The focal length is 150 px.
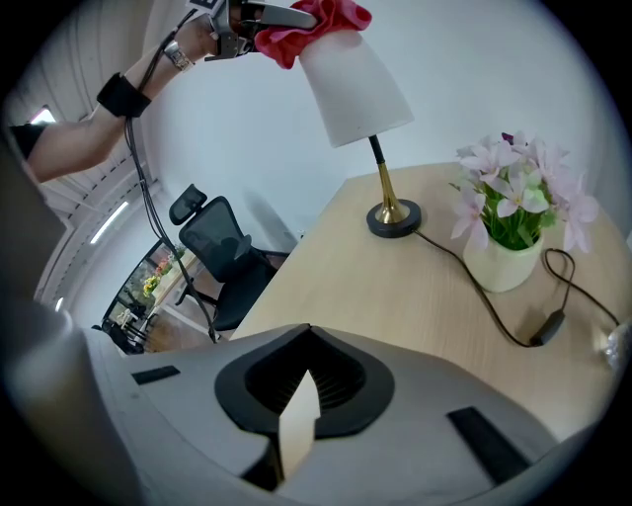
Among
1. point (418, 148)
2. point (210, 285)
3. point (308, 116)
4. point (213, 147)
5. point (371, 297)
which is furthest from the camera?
point (210, 285)

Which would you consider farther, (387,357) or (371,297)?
(371,297)

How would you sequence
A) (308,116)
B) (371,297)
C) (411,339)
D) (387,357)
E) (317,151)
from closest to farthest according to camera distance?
(387,357)
(411,339)
(371,297)
(308,116)
(317,151)

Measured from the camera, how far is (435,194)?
13.09 inches

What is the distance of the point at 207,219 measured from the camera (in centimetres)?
91.8

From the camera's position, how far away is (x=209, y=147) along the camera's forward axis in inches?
38.07

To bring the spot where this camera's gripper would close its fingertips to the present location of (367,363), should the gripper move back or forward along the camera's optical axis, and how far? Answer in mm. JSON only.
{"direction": "back", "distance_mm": 49}

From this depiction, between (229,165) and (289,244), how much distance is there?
2.979ft

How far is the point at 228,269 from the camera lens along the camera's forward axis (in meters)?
1.073

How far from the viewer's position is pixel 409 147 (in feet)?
1.505

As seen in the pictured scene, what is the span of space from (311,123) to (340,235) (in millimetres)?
589

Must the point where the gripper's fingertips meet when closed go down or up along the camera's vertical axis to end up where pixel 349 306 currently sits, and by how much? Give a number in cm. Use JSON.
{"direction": "down", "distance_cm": 4.4}

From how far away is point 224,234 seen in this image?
984mm

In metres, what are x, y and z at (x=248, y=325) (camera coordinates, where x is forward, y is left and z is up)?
(0.314, 0.153, -0.176)

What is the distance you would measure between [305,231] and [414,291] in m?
1.060

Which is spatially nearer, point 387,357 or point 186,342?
point 387,357

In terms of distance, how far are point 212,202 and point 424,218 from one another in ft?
3.814

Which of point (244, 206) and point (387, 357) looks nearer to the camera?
point (387, 357)

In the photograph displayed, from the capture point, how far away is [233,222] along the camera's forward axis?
975mm

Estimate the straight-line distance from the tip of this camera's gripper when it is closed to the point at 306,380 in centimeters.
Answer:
16.6

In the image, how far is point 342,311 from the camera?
9.72 inches

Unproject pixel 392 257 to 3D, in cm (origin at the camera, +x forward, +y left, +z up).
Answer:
(27.5, -15.7, -1.2)

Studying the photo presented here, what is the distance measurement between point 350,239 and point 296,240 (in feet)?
3.429

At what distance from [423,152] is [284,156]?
70.5cm

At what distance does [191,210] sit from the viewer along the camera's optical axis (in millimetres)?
870

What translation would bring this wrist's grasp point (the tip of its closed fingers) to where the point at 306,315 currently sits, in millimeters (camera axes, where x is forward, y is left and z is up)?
(166, 6, -71)

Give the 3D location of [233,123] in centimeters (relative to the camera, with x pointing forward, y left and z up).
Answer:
(71.6, 51.4, 82.9)
